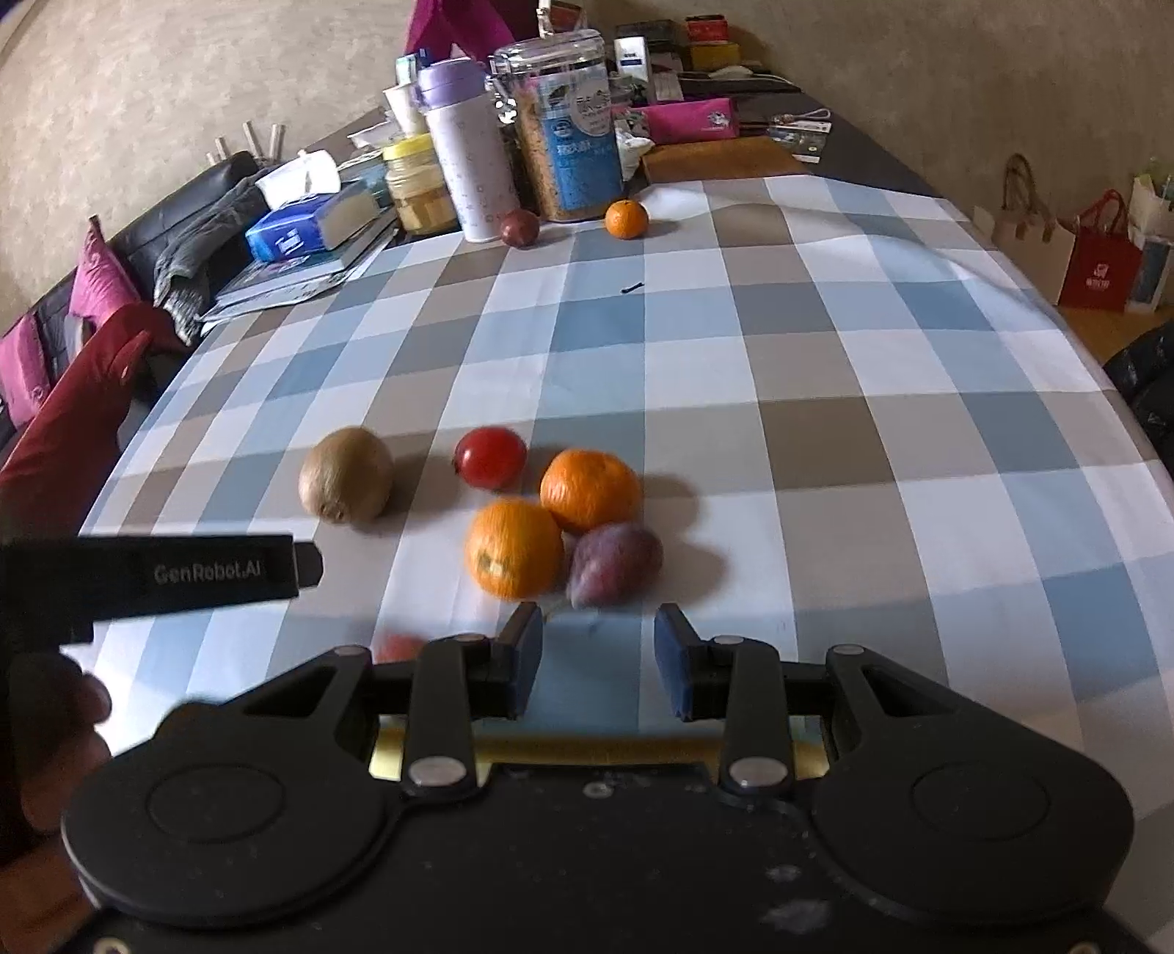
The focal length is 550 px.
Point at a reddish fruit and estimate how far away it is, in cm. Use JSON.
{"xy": [491, 455], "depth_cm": 26.7}
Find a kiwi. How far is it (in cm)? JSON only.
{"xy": [344, 481], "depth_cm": 25.6}
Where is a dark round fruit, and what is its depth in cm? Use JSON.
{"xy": [519, 227], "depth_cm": 45.4}
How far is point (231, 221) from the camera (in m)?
0.729
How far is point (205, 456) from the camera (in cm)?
36.7
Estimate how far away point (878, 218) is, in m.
0.418
